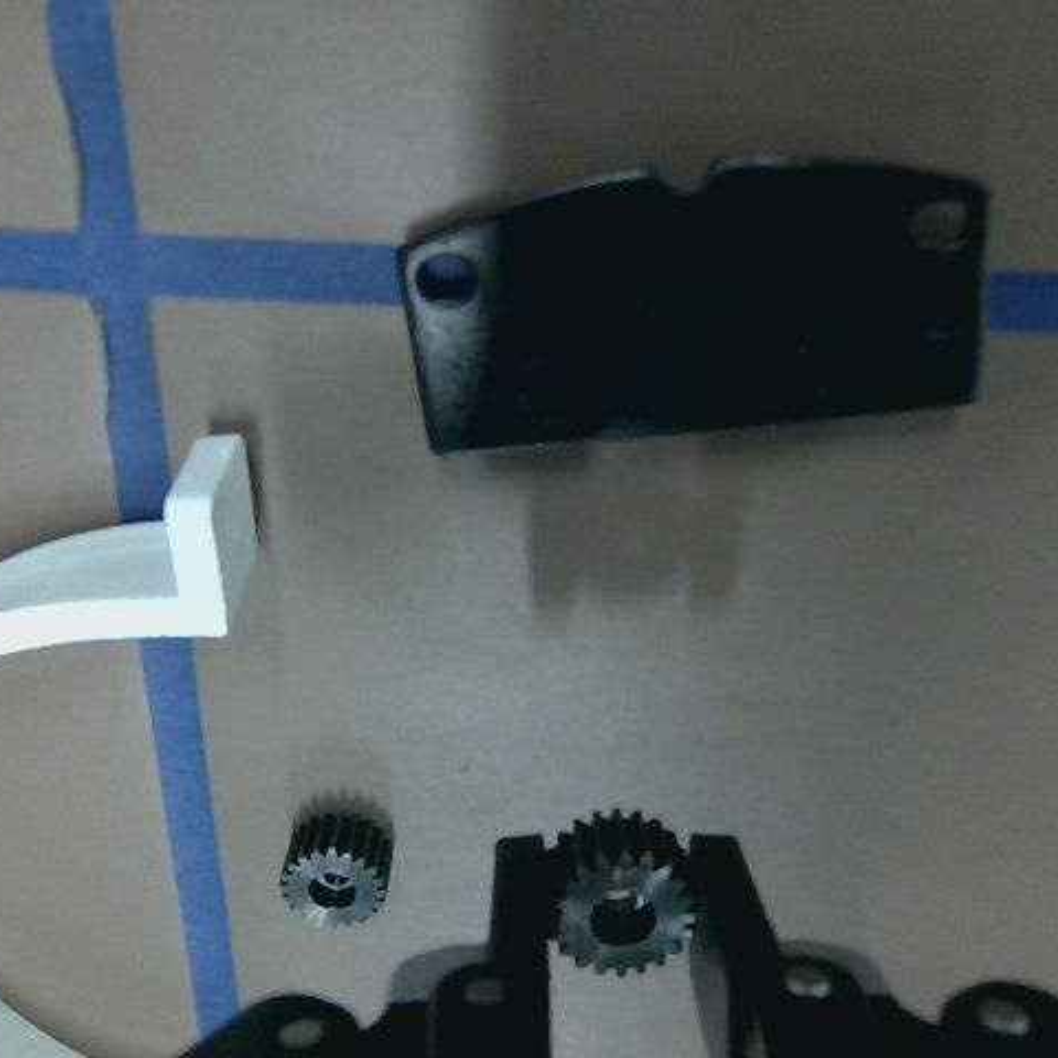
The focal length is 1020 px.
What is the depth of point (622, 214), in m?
0.144
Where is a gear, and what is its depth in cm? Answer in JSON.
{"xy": [627, 904], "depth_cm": 15.1}
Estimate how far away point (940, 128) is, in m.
0.145
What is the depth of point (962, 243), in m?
0.147
